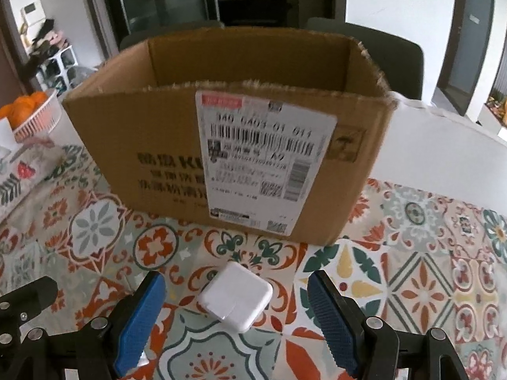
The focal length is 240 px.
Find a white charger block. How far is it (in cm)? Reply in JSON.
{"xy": [235, 297], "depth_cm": 17.1}
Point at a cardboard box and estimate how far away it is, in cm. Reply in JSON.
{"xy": [133, 114], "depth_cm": 14.0}
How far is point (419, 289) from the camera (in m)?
0.18
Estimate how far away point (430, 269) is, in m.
0.19
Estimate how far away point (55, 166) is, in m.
0.33
